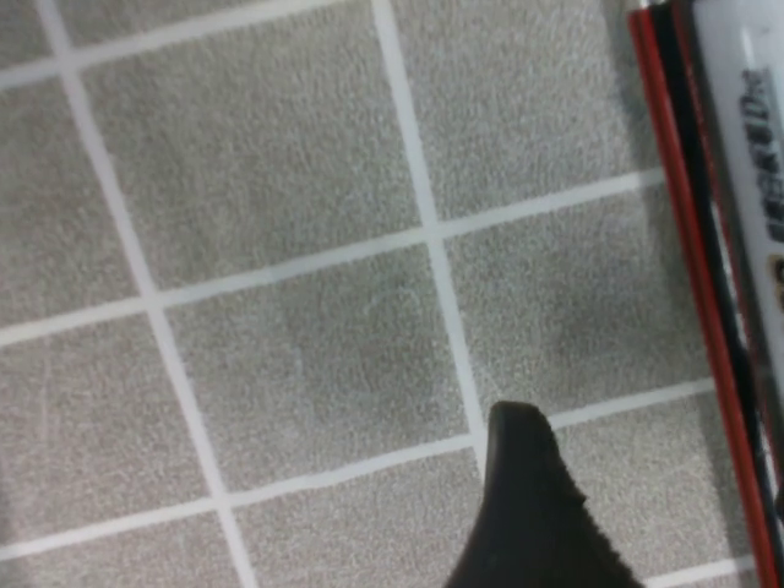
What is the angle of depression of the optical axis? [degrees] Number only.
75

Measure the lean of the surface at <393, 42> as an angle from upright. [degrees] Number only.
90

